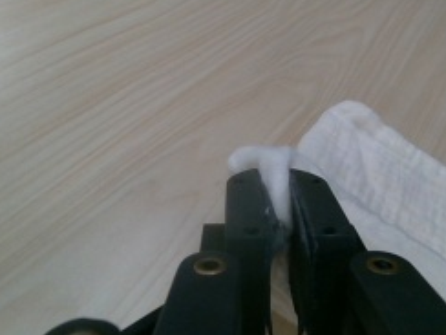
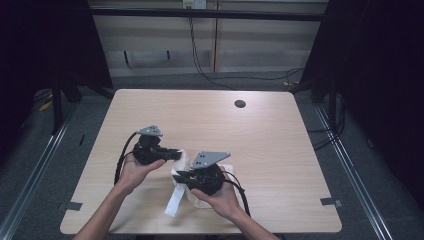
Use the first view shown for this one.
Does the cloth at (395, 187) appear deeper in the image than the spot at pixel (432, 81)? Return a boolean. false
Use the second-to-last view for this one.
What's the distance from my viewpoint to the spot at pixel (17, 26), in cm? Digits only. 25.5
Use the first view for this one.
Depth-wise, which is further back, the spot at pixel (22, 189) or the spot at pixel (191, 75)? spot at pixel (191, 75)
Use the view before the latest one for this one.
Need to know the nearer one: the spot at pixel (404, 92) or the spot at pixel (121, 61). spot at pixel (121, 61)
